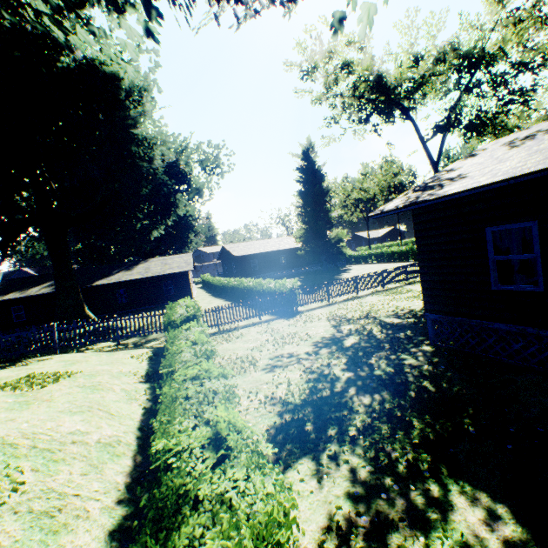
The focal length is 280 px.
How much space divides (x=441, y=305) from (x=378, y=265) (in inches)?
1274

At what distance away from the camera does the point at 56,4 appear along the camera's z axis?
470 cm

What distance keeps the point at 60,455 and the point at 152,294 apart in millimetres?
29317

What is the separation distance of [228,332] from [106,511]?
10219 millimetres

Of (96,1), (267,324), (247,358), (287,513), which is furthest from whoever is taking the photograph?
(267,324)

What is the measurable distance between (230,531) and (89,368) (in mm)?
9590

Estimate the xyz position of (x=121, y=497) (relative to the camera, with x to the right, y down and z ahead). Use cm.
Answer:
(-251, 368, 456)

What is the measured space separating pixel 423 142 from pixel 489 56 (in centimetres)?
575

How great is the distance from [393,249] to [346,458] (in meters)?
40.8

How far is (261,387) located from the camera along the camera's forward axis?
801 cm

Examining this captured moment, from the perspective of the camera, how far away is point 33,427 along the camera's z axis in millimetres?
5399

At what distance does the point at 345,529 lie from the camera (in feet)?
11.9

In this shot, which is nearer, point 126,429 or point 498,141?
point 126,429

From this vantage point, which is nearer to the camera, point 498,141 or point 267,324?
point 498,141

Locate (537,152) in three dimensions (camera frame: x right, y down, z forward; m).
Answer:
(5.77, -2.65, 6.09)

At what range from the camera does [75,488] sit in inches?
175

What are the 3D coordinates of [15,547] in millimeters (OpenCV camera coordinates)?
(-3291, 3478, 3527)

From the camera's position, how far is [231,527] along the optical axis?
181 cm

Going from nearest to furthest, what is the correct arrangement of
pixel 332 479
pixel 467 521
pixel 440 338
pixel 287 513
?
pixel 287 513 → pixel 467 521 → pixel 332 479 → pixel 440 338

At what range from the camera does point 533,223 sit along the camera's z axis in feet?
20.3

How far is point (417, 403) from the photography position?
6067 millimetres

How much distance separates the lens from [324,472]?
462 centimetres

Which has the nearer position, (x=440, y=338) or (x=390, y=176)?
(x=440, y=338)
